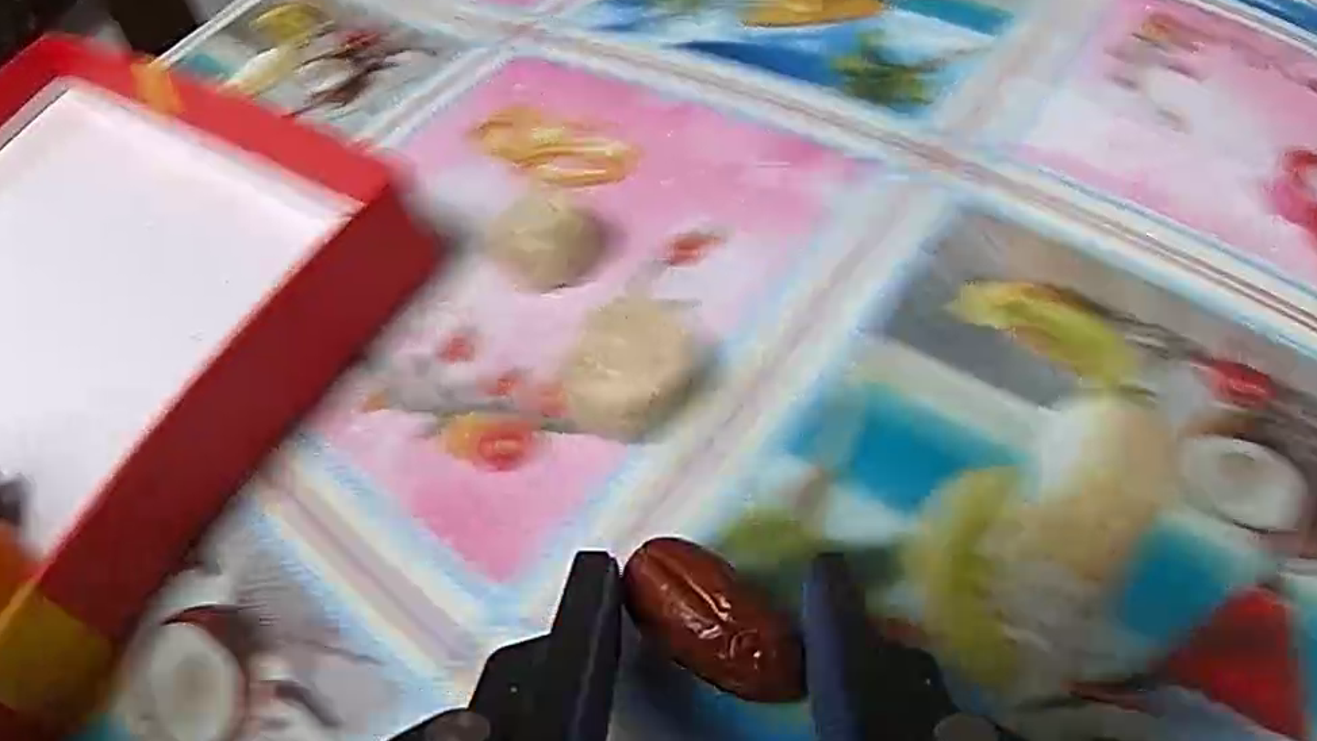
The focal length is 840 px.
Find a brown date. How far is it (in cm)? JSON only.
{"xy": [695, 605], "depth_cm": 11.1}
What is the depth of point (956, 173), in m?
0.185
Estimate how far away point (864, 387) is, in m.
0.152
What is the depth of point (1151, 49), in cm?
21.5
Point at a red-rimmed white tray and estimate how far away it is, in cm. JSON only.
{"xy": [108, 281], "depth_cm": 18.8}
